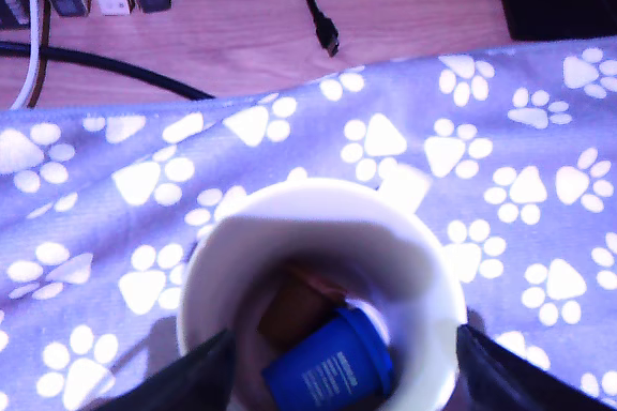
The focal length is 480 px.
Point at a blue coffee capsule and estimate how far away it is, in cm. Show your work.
Position in the image: (330, 381)
Edges: (272, 394), (384, 341)
Apparent size = sqrt((384 - 272)**2 + (394 - 341)**2) = 124 px
Actual size ~ 4.3 cm
Depth = focal length * actual size / apparent size = 480 * 4.3 / 124 = 16.6 cm
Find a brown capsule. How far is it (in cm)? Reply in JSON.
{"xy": [295, 311], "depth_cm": 19.1}
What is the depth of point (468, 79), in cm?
25.1
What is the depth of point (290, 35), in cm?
28.0
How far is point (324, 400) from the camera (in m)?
0.17
